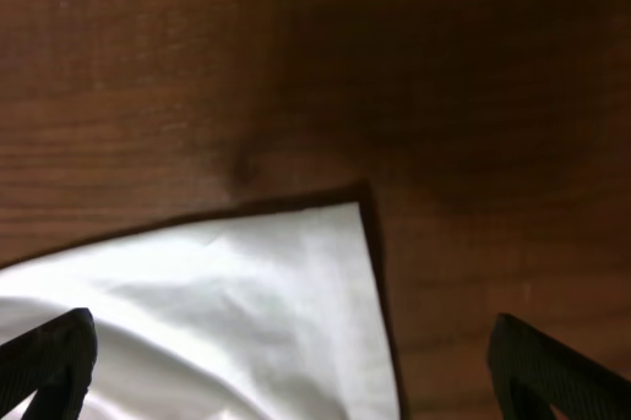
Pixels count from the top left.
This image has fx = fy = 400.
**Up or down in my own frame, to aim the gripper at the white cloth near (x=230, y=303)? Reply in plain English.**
In the end effector's frame, the vertical direction toward the white cloth near (x=230, y=303) is down.

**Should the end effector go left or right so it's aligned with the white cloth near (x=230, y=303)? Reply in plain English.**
Relative to the end effector, the white cloth falls on the left.

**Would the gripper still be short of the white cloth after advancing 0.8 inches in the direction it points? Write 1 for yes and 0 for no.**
1

